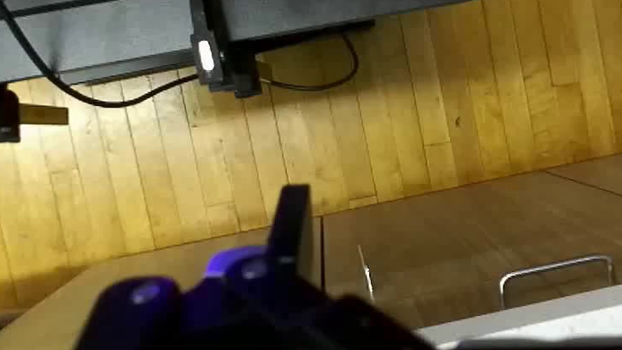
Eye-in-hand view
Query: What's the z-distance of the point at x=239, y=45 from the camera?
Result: 17.7 in
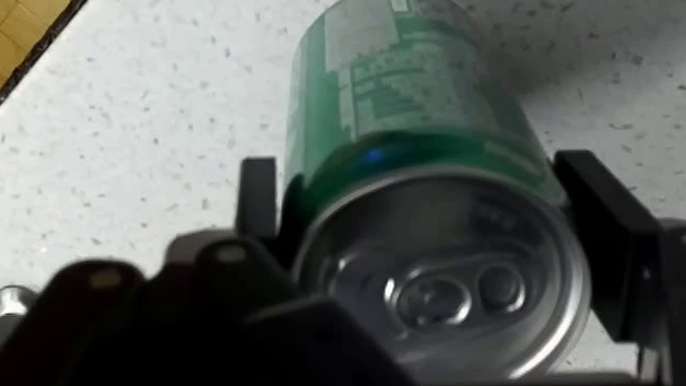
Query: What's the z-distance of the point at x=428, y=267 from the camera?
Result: 5.5 in
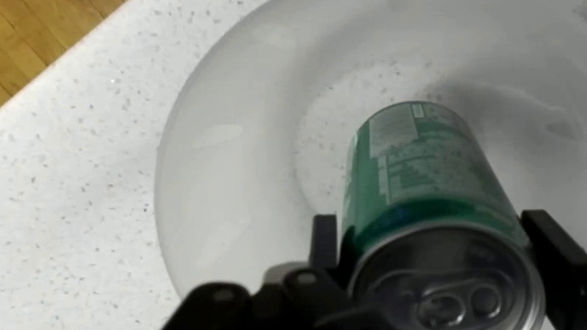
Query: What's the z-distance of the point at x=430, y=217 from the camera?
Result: 5.3 in
